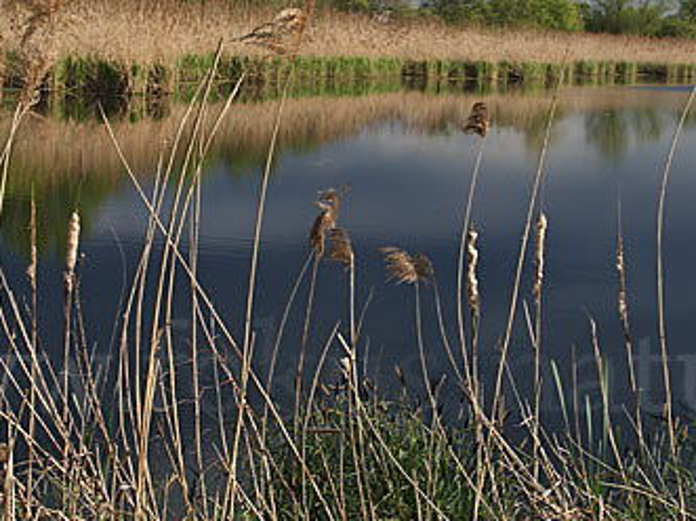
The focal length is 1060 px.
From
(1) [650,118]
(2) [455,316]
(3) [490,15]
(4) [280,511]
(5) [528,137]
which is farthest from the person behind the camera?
(3) [490,15]

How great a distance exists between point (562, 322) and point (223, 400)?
1.39 metres

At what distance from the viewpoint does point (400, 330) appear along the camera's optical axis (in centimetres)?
360

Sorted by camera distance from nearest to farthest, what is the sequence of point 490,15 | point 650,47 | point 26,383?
1. point 26,383
2. point 650,47
3. point 490,15

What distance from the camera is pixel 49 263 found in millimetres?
4352

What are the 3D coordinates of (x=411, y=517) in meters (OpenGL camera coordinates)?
(0.13, -0.51, -2.14)

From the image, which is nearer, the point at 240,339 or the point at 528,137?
the point at 240,339

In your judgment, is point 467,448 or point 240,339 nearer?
point 467,448

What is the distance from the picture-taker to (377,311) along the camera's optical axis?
3802mm

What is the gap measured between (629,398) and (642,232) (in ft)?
8.29

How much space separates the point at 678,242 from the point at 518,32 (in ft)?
58.2

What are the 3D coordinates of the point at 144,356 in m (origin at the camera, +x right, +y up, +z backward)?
(-0.59, -0.28, -3.13)

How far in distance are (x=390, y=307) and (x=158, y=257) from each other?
1221mm

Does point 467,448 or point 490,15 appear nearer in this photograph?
point 467,448

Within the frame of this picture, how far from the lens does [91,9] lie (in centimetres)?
1096

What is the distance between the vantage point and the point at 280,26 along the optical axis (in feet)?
4.69

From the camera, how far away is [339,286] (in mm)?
4178

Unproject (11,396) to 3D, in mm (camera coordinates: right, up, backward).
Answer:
(-890, -357, -2866)

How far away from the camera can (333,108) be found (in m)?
12.0

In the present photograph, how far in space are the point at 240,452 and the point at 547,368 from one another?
1.21m

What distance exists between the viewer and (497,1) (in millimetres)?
42193

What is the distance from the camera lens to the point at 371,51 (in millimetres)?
17147

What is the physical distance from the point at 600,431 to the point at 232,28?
11653 millimetres
